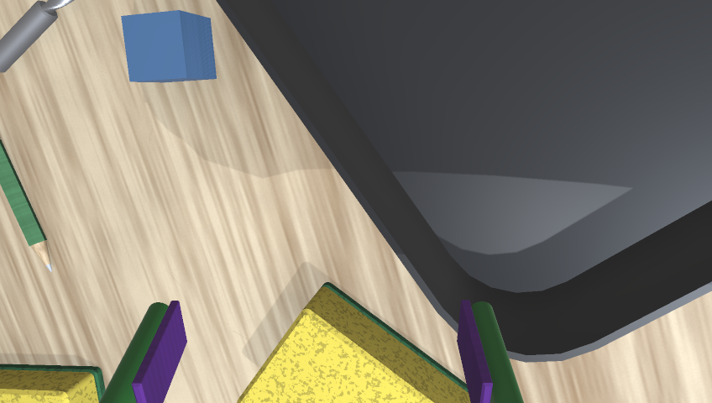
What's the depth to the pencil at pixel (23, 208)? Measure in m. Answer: 0.307 m
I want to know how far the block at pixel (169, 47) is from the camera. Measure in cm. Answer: 24.6 cm
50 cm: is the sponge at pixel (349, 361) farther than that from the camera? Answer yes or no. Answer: no
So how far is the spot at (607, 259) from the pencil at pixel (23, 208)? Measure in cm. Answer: 30.5 cm
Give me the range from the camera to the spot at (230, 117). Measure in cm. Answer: 27.7 cm
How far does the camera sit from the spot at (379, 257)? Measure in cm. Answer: 27.5 cm
